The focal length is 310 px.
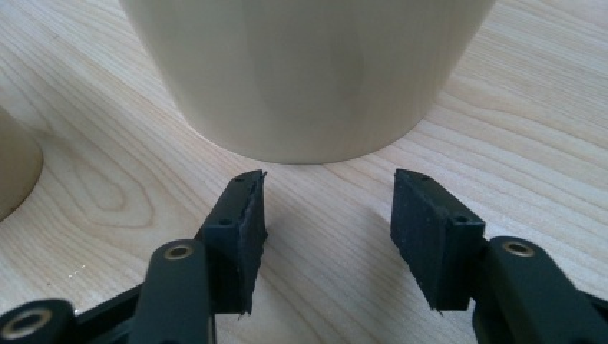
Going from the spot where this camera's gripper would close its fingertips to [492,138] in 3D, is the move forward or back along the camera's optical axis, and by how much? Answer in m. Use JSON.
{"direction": "forward", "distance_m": 0.019}

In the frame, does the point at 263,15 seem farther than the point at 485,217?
No

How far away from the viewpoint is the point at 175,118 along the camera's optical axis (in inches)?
5.39

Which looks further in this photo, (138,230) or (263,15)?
(138,230)

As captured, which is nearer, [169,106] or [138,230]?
[138,230]

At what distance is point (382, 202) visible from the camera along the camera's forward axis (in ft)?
0.38

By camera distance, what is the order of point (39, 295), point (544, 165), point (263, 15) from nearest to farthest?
point (263, 15) < point (39, 295) < point (544, 165)

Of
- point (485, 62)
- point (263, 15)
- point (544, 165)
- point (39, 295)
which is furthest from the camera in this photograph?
point (485, 62)

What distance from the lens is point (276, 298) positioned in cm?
9.8

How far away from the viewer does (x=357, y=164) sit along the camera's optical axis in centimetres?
12.4

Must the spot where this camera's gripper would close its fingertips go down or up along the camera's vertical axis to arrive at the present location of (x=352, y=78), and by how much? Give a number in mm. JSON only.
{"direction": "up", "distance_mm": 33}

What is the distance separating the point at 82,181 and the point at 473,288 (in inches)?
5.34

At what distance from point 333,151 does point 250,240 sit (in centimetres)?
5.5

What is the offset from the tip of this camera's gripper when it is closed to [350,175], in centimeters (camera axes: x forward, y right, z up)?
(0.9, 0.9, 0.5)

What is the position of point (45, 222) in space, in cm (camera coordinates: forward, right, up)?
(11.1, -9.3, -1.8)

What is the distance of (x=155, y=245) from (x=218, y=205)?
48 mm

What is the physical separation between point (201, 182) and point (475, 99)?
0.414 ft

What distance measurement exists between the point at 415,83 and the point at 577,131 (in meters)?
0.09

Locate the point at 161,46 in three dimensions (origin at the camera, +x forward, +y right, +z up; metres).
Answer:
(0.093, -0.042, 0.037)

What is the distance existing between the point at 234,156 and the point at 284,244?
0.138ft

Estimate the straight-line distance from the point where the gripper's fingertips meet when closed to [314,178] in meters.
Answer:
0.01

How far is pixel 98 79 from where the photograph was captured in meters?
0.15

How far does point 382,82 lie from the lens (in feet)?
0.30

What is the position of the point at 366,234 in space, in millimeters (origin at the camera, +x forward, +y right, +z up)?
(109, 22, -22)

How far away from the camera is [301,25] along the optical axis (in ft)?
0.24

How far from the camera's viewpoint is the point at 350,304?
0.318 feet

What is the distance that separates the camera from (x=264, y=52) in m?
0.08
